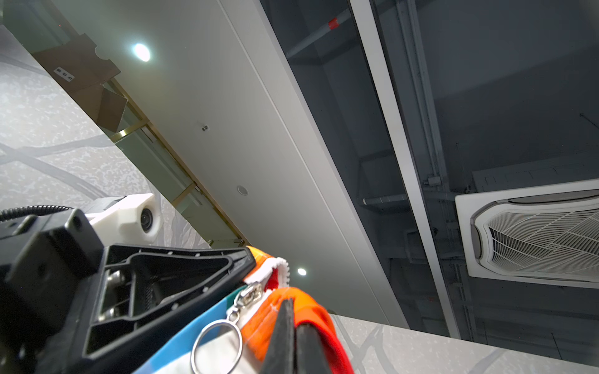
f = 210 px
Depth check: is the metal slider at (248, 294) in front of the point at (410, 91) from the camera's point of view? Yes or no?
yes
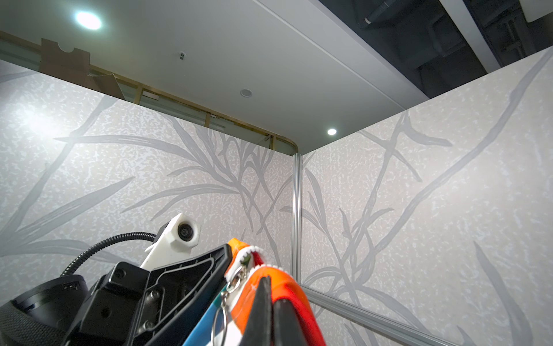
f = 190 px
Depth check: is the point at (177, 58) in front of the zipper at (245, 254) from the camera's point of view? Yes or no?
no
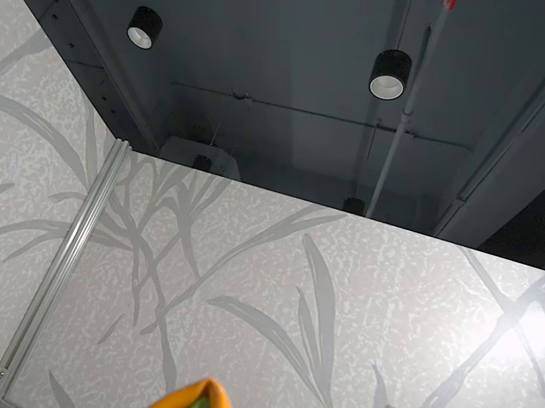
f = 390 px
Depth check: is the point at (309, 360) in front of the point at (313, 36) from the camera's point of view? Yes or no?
yes
